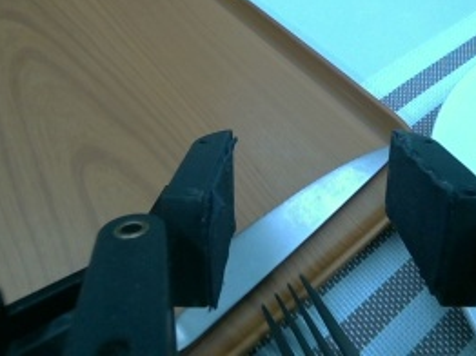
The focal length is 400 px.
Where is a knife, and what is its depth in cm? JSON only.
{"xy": [269, 238], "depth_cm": 15.6}
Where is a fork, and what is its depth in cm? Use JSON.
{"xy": [320, 307], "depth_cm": 14.0}
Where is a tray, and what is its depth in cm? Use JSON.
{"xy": [86, 53], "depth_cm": 22.6}
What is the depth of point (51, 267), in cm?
15.3
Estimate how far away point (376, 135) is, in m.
0.19
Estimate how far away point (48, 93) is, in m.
0.21
